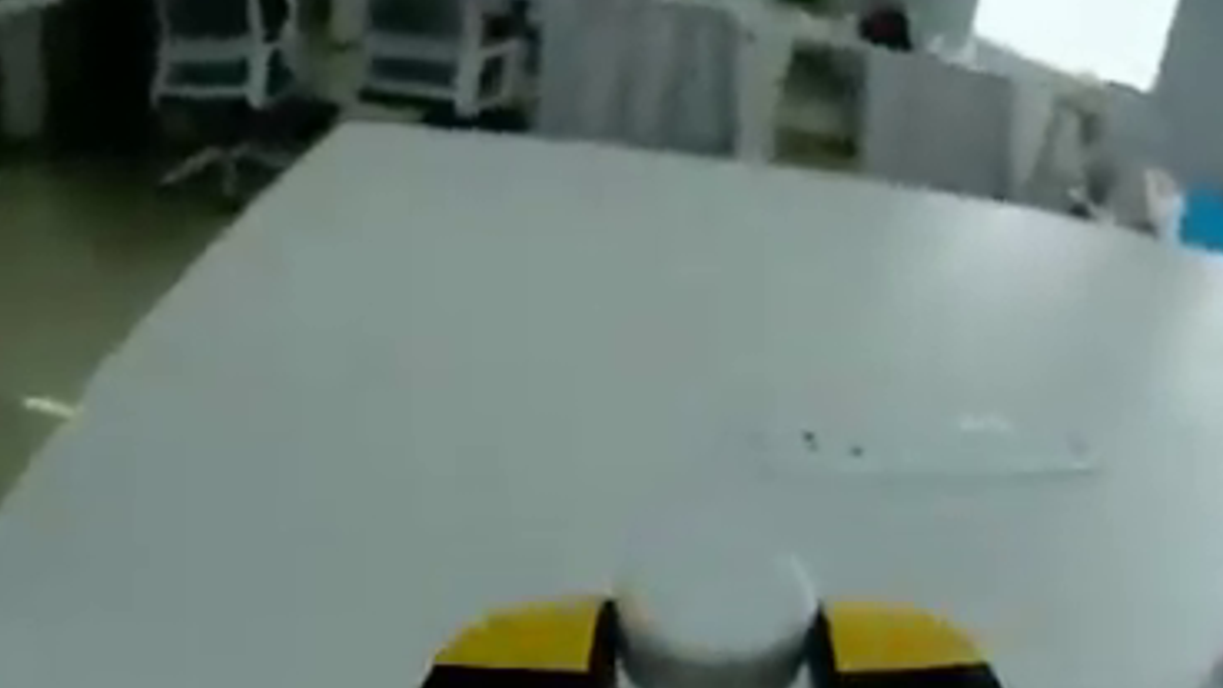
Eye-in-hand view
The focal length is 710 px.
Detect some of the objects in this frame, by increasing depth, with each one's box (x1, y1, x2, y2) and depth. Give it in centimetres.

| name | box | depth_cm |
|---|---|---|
| white office chair | [535, 0, 738, 156] | 142.5 |
| white office chair | [857, 50, 1014, 199] | 148.8 |

